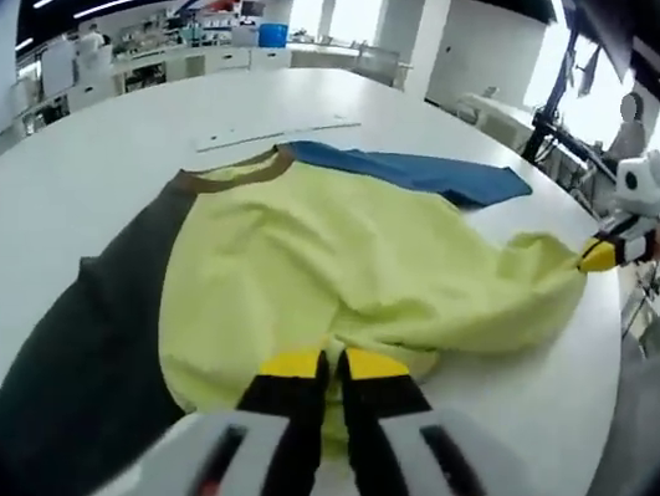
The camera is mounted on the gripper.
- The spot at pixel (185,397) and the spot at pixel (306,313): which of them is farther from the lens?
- The spot at pixel (306,313).
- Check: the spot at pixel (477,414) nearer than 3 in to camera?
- Nope.
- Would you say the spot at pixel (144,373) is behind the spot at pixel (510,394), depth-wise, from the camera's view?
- Nope.
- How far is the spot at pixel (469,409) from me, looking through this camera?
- 5.1 in.
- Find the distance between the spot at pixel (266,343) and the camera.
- 5.1 in.
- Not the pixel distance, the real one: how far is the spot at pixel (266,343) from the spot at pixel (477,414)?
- 5.7 in.
